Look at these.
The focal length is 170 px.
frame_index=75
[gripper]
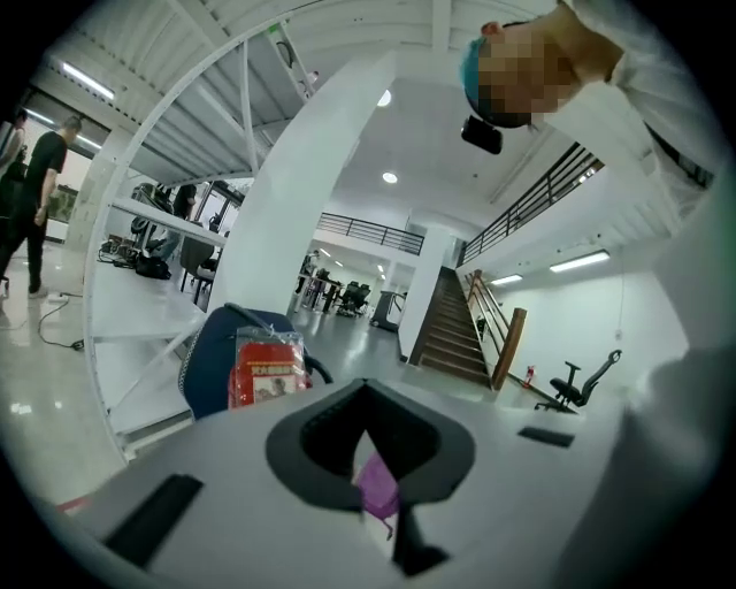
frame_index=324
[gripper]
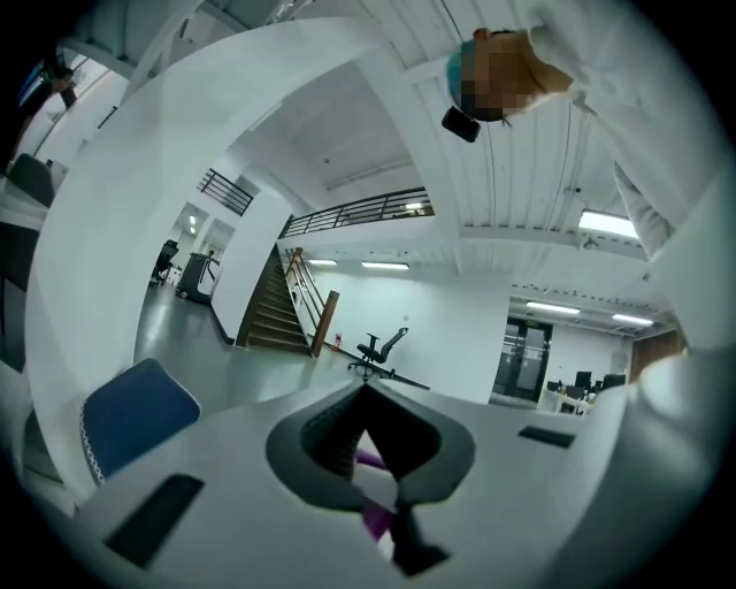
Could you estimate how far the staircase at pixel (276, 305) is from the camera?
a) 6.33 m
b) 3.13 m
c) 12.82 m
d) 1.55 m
b
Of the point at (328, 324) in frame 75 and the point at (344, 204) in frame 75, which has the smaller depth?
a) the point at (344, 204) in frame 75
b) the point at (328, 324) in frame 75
b
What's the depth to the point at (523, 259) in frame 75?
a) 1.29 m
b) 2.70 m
b
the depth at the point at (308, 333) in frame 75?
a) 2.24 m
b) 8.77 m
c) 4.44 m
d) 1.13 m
a
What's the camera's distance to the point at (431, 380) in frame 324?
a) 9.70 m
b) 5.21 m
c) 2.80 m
c
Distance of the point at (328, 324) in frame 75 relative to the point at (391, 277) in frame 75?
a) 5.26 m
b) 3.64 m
b
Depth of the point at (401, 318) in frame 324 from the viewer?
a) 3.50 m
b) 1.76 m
a
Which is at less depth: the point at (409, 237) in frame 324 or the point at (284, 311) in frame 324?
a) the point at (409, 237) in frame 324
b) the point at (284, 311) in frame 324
a
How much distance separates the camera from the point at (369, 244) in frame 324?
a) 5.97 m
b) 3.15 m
b
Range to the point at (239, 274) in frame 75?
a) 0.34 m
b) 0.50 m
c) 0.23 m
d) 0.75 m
b
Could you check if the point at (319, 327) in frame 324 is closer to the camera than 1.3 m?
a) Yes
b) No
b
